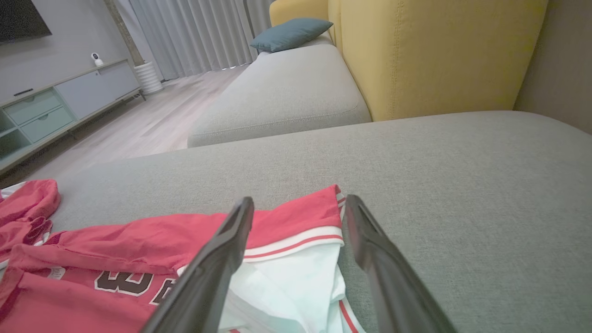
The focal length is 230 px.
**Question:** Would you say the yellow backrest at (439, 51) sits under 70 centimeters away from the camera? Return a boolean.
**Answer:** true

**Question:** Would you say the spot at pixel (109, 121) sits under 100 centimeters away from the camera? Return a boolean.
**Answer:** false

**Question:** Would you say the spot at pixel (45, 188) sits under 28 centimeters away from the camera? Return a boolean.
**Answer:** false

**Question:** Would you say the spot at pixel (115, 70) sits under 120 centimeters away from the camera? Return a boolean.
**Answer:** false

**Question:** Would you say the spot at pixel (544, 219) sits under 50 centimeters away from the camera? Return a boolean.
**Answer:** true

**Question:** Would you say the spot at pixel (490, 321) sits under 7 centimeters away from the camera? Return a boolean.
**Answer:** false

